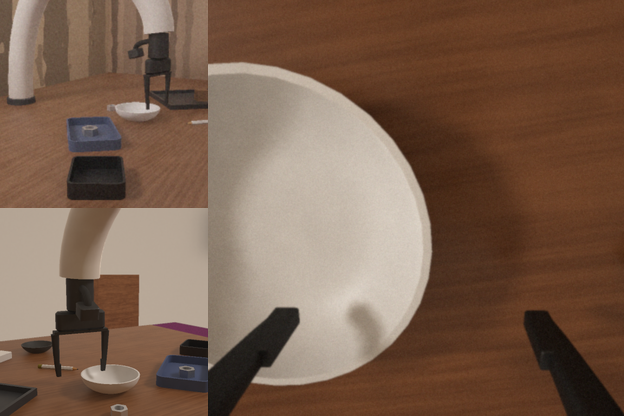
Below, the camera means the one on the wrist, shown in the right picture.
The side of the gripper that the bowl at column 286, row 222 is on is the left.
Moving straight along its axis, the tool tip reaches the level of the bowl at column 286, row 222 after 1.0 in.
